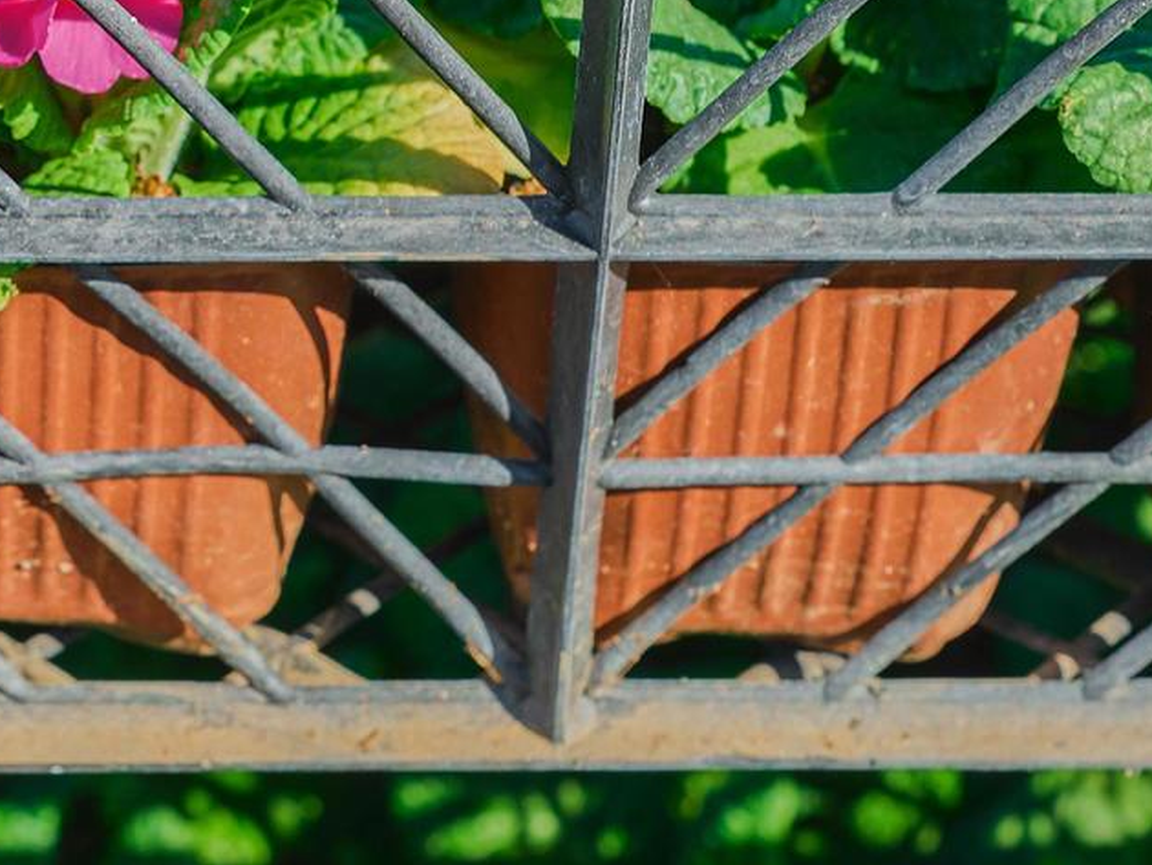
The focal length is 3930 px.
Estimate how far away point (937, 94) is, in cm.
68.1
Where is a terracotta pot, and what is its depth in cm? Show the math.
Position in the image: (787, 414)
Endpoints: (481, 419), (1035, 447)
Size in pixels = sqrt((1035 - 481)**2 + (447 - 419)**2) = 555 px
True size ~ 9.2 cm
Distance = focal length * true size / size in pixels = 3930 * 9.2 / 555 = 65.1 cm
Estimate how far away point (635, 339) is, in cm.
63.4
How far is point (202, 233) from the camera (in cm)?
61.7
